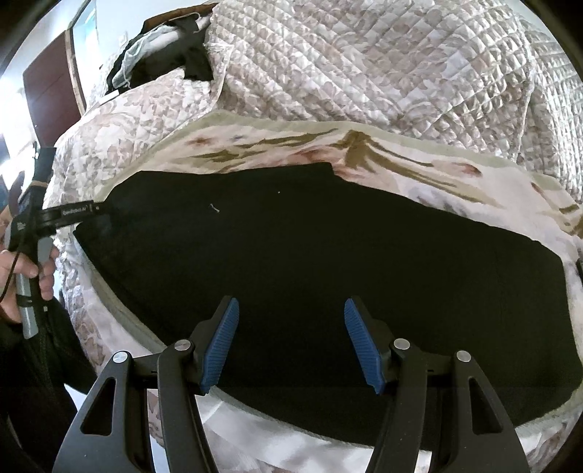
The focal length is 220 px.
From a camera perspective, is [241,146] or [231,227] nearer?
[231,227]

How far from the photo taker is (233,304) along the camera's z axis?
10.8 cm

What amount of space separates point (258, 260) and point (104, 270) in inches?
6.84

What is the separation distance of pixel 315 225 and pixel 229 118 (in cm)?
45.9

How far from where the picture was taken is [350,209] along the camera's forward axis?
19.8 cm

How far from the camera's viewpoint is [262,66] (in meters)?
0.425

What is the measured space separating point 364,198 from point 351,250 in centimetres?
6.7

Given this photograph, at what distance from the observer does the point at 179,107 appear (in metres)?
0.422

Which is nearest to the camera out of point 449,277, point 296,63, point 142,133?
point 449,277

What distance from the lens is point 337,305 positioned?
139 mm

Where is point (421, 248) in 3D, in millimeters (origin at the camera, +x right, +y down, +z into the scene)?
(105, 3, 157)

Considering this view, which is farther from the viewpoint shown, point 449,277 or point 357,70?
point 357,70

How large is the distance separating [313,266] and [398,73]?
46.1 cm

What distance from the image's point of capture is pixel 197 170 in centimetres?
31.4

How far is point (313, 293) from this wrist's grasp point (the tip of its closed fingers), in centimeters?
2.4

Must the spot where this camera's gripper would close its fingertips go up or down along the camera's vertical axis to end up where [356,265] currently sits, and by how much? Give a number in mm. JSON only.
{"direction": "up", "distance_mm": 21}

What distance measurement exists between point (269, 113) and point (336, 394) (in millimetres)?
577

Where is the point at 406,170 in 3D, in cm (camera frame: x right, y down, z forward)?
(16.3, -10.4, 27.1)

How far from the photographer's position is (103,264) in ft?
0.604

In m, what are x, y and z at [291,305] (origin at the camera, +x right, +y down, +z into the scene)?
(0.001, 0.040, 0.143)

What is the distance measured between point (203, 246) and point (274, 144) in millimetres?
250

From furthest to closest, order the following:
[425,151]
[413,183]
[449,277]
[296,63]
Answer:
[296,63], [425,151], [413,183], [449,277]

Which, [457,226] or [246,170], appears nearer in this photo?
[457,226]

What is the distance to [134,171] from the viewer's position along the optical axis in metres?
0.327

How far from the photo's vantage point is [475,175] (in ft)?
0.831

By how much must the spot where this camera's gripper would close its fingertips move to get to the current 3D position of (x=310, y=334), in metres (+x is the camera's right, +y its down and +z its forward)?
(0.012, 0.019, 0.000)

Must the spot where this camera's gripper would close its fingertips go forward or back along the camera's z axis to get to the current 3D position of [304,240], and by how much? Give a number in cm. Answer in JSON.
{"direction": "forward", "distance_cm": 5.0}
